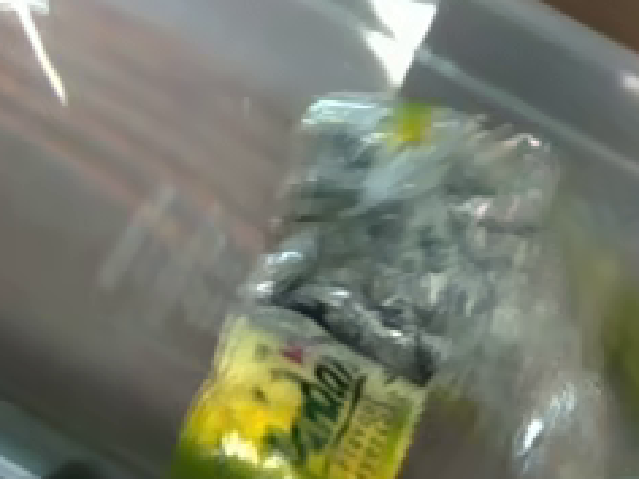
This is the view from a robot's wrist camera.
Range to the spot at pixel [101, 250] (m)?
0.257
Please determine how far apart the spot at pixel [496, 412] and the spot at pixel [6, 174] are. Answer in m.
0.157
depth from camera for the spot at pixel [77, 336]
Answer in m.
0.251
